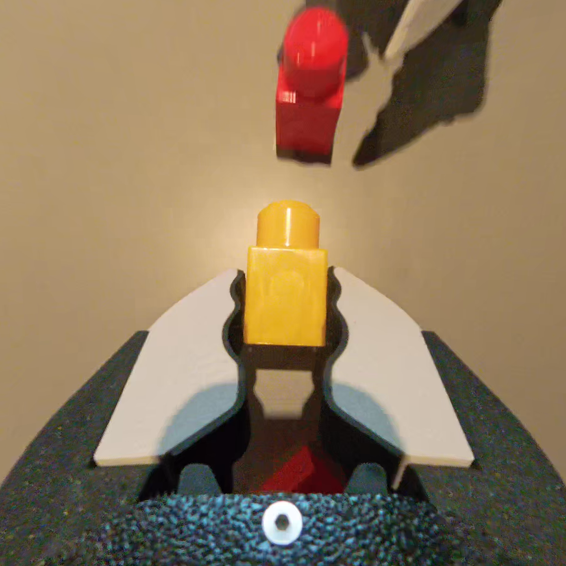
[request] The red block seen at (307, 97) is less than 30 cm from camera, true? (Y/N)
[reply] Y
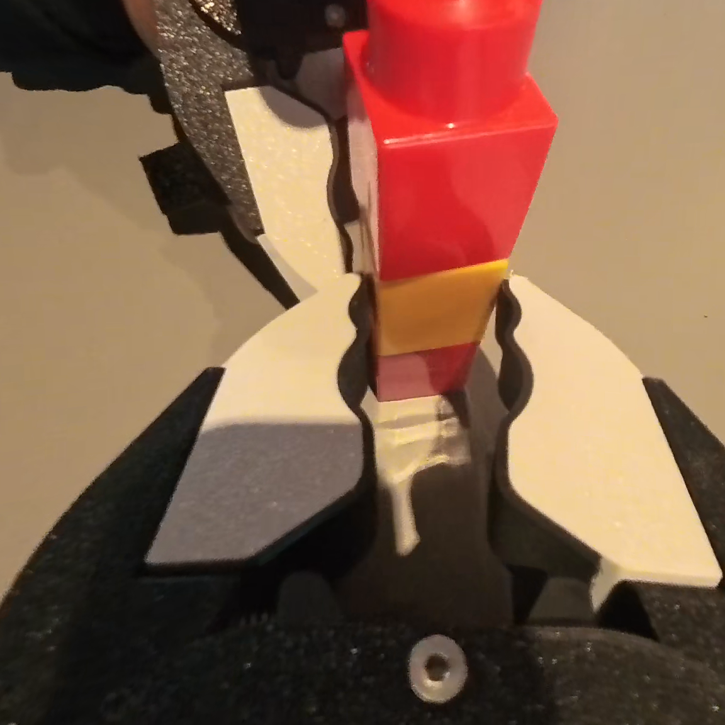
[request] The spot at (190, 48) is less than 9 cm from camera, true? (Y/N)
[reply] N
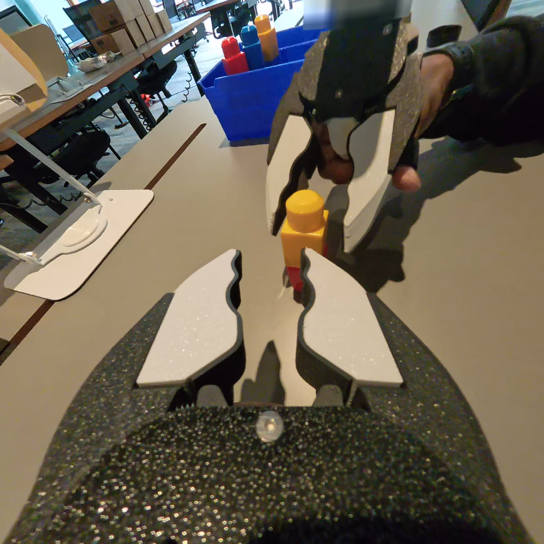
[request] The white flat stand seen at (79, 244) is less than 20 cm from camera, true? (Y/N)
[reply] N
